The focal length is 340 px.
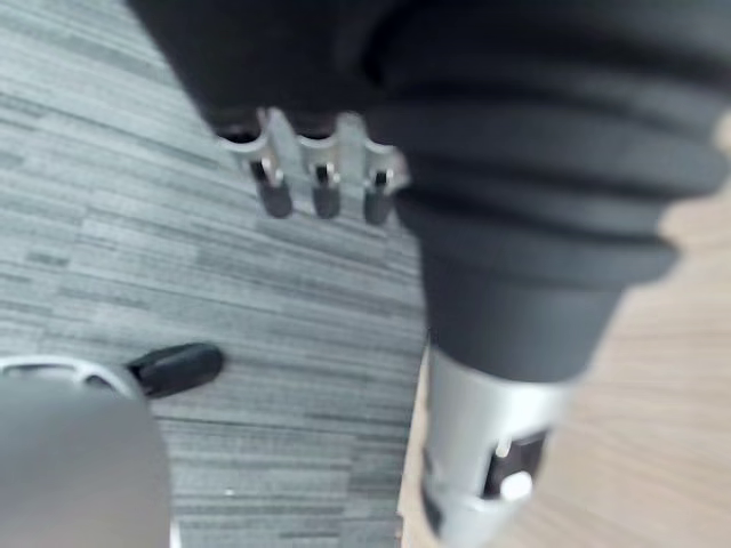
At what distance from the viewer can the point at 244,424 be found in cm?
53.0

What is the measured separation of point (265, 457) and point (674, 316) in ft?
1.790

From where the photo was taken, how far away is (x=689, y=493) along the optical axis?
0.825 feet

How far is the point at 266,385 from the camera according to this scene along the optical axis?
0.550 metres

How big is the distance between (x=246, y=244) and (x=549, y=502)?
1.744ft

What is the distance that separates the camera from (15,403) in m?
0.191

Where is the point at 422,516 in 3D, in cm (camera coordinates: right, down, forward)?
(7.8, 38.5, 56.1)

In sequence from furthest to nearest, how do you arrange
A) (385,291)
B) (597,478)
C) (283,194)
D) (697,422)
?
(385,291) → (597,478) → (697,422) → (283,194)

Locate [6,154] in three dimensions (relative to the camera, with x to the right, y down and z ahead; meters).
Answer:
(-0.500, -0.171, 0.460)

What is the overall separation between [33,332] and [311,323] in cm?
36.7

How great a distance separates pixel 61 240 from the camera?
1.549 feet

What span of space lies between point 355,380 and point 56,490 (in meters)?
0.464

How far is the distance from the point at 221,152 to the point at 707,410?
669mm

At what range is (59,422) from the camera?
0.196 m

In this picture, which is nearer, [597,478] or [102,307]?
[597,478]

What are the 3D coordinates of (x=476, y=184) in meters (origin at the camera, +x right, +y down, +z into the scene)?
(0.013, -0.013, 0.045)

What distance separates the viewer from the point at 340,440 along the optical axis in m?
0.583

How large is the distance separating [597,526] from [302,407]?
0.414m

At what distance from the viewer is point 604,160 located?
0.117 ft

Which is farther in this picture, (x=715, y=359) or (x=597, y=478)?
(x=597, y=478)

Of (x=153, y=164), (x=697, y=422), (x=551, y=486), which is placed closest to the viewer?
(x=697, y=422)

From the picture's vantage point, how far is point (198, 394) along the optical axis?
51.0 centimetres

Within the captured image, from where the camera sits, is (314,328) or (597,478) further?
(314,328)
